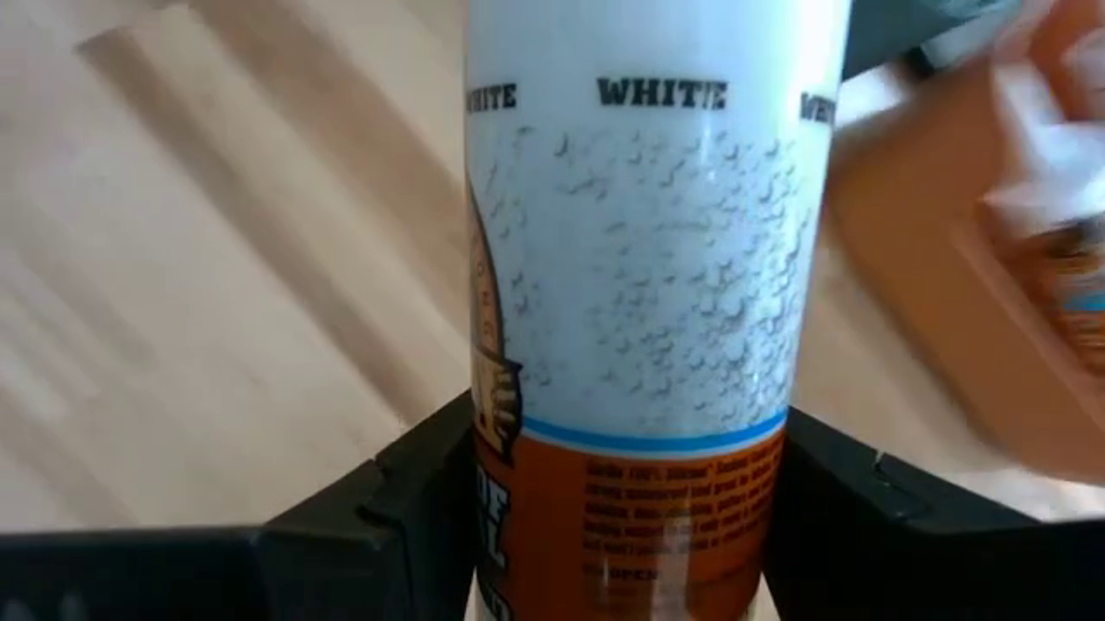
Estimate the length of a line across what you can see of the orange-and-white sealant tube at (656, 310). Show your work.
True span ≈ 3.8 cm
Edges: (473, 310), (801, 310)
Span in the image = 801 - 473 = 328 px
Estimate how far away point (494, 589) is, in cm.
7.7
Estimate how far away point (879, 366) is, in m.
0.344
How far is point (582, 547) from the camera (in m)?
0.063
